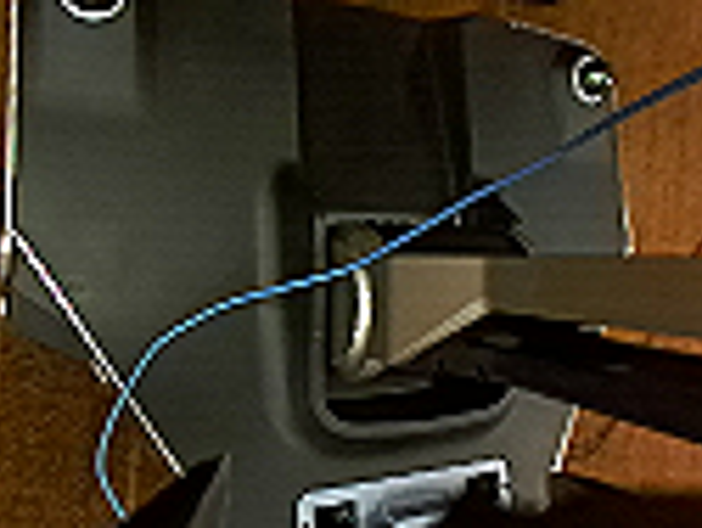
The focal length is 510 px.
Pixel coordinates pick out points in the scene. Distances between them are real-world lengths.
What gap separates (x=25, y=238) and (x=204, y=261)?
129 mm

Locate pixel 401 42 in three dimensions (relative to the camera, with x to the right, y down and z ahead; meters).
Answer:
(0.053, -0.240, 0.559)

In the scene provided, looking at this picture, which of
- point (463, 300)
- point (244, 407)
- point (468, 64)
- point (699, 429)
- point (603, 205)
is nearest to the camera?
point (699, 429)

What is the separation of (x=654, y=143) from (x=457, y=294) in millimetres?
1048

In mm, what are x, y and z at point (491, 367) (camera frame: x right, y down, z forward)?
(81, 61, 307)

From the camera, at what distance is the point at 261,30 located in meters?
0.439

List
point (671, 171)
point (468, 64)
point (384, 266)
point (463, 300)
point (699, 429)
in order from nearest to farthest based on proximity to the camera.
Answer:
point (699, 429)
point (463, 300)
point (384, 266)
point (468, 64)
point (671, 171)

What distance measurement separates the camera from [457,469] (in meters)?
0.472

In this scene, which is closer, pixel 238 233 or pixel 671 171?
pixel 238 233

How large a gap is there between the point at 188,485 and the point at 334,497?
0.335 meters

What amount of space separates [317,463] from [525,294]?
0.226 m

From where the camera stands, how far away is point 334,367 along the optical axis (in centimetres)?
39.1

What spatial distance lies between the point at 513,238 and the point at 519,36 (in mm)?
275

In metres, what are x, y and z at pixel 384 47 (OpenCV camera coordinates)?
(0.035, -0.229, 0.546)

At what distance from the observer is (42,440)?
60.1cm

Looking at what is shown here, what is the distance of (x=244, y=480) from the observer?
0.386m

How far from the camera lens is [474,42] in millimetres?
548

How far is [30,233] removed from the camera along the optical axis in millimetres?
350

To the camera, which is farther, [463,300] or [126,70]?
[126,70]

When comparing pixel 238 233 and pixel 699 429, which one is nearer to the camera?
pixel 699 429

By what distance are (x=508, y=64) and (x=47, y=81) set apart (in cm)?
44.9

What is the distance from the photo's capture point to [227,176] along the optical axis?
41.2 cm

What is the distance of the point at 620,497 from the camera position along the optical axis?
0.419ft
